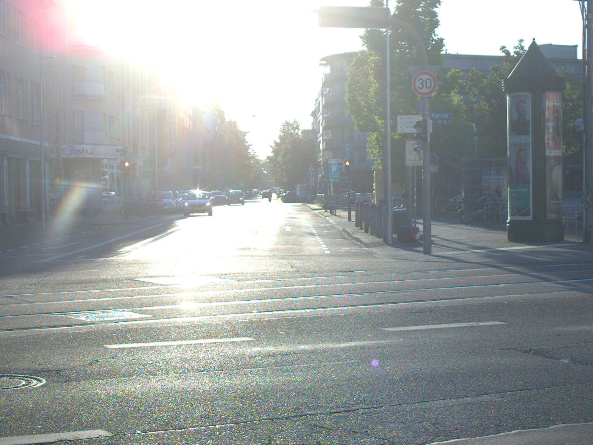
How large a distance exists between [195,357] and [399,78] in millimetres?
28883

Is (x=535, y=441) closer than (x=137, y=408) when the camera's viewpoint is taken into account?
Yes

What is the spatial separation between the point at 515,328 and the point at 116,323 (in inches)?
171

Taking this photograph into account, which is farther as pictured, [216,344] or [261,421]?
[216,344]

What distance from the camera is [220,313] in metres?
15.0

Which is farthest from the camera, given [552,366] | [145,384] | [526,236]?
[526,236]

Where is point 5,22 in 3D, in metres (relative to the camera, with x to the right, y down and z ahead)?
(-12.15, -8.27, 53.11)

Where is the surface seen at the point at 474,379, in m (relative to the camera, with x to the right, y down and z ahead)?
(1.41, 1.23, 10.00)

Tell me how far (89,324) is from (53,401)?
203 inches

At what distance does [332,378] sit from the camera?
1005 centimetres

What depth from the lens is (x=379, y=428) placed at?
26.6 ft

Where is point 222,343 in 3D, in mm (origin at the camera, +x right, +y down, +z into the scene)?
(-697, 1143, 12075)

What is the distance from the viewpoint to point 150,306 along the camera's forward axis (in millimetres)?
16118

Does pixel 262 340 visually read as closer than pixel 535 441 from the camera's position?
No

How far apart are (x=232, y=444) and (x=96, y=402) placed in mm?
1760

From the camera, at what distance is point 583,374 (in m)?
10.3

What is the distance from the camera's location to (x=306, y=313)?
48.4 feet

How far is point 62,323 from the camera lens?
1410 centimetres

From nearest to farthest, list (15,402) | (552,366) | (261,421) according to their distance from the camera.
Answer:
(261,421)
(15,402)
(552,366)

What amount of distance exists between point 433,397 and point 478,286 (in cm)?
949

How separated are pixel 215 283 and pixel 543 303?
5887 mm

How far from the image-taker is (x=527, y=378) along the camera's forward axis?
1005 cm

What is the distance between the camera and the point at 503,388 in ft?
31.5
